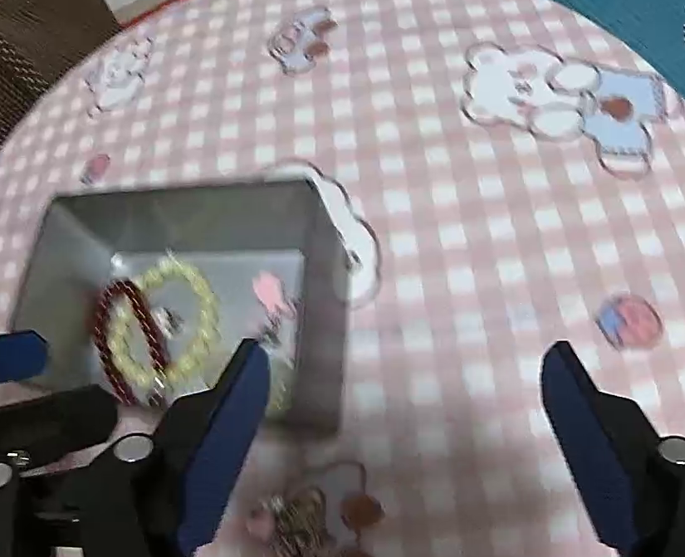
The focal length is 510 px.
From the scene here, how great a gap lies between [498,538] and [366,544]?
5.5 cm

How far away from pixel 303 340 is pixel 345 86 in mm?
186

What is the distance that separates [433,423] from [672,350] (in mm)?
114

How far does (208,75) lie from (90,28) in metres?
0.709

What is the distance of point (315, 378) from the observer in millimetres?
187

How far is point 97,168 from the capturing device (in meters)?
0.319

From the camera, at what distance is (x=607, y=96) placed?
0.839 ft

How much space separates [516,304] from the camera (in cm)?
22.4

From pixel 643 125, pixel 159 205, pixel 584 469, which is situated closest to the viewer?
pixel 584 469

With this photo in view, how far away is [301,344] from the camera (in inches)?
6.75

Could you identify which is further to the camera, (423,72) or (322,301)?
(423,72)

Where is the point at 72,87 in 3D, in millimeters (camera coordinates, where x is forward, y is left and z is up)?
(367, 232, 151)

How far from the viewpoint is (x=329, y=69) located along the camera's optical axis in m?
0.308

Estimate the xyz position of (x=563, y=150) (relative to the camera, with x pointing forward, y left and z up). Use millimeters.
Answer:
(248, -117, 67)

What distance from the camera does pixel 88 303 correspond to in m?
0.258

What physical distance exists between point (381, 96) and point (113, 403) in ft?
0.746

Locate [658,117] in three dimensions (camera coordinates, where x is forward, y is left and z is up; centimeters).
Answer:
(24.3, -18.0, 8.9)

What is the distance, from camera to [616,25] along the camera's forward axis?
2.037 ft

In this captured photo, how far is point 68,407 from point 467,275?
6.99 inches

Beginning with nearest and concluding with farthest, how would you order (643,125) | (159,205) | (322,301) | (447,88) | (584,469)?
(584,469) → (322,301) → (159,205) → (643,125) → (447,88)

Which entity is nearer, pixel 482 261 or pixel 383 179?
pixel 482 261

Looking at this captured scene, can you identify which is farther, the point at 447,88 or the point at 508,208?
the point at 447,88

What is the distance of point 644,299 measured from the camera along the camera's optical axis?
0.684 feet
